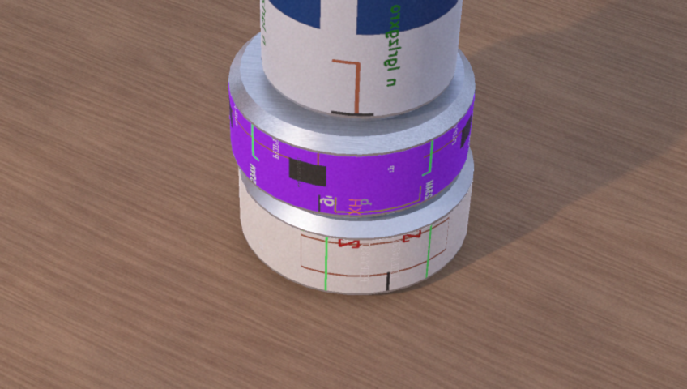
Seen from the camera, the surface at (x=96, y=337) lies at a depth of 44.6 centimetres.
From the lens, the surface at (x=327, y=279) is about 45.6 centimetres away.
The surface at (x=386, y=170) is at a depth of 42.6 centimetres.
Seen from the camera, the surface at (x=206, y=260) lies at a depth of 47.6 centimetres.
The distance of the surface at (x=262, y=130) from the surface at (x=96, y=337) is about 9.2 centimetres.
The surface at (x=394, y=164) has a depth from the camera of 42.6 centimetres.
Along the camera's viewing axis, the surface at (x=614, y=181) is 51.6 centimetres out.
